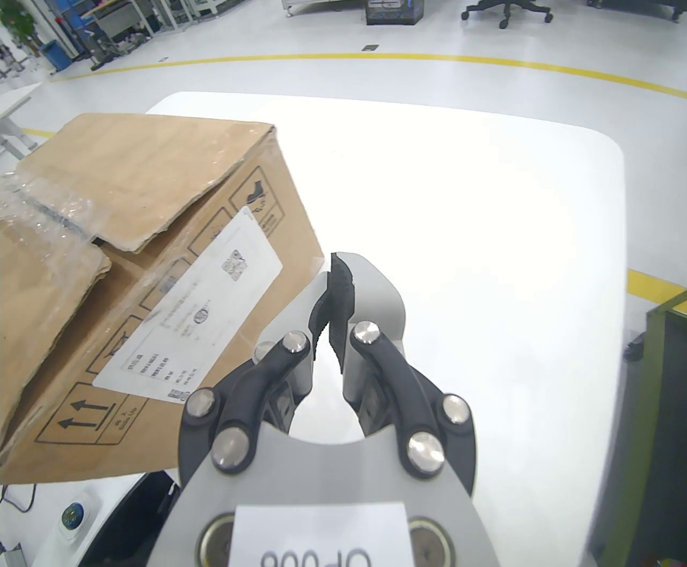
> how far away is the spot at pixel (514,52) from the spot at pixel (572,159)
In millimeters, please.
about 2046 mm
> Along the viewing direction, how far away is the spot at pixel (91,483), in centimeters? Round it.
about 49 cm
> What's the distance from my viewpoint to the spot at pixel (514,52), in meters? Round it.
about 1.54 m
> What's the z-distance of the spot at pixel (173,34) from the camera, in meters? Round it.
about 3.48 m
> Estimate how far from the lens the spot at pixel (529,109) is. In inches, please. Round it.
about 49 in
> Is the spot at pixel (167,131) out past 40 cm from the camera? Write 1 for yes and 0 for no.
0
